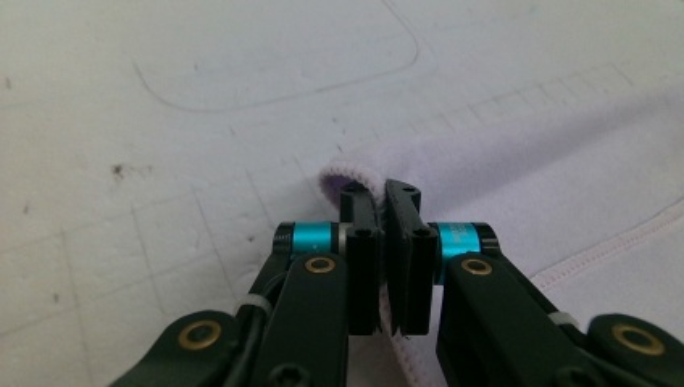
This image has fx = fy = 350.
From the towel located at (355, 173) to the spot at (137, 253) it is 3 inches.
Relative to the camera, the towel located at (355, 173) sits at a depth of 4 inches.
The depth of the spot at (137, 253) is 4 inches.
